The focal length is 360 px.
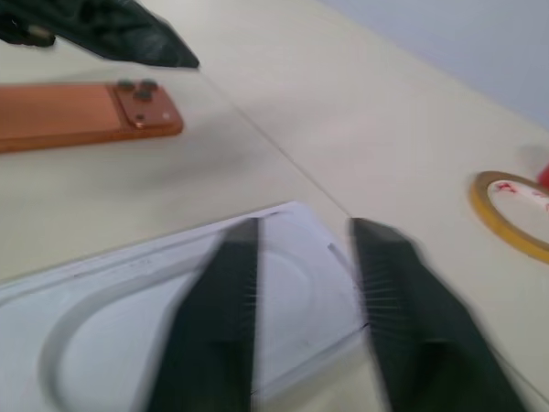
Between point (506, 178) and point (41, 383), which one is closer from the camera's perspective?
point (41, 383)

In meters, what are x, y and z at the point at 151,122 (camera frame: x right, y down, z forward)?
(-0.101, -0.069, 0.295)

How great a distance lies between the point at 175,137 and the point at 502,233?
292mm

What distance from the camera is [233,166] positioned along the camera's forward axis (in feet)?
0.995

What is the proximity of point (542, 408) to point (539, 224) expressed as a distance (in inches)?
7.29

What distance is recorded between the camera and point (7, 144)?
0.821 feet

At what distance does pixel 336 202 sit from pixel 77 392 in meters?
0.210

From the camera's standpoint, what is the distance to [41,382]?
0.151 metres

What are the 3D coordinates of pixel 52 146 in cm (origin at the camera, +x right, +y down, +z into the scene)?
(-16.6, -4.5, 26.7)

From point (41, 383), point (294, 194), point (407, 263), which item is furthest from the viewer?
point (294, 194)

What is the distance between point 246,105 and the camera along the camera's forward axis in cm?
38.6

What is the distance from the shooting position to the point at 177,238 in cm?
21.5

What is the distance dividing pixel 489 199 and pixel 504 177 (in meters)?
0.053

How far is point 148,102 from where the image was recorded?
0.315 m

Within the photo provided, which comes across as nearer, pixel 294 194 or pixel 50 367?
pixel 50 367

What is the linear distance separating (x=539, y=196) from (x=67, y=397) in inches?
16.00

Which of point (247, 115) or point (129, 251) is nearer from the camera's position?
point (129, 251)

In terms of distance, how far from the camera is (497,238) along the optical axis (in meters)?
0.301

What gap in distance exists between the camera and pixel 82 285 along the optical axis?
0.597ft

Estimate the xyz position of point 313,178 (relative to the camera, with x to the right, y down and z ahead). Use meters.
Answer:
(0.033, -0.023, 0.310)

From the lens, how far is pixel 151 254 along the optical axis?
7.95 inches

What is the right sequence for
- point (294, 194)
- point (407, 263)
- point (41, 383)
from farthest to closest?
point (294, 194) > point (41, 383) > point (407, 263)
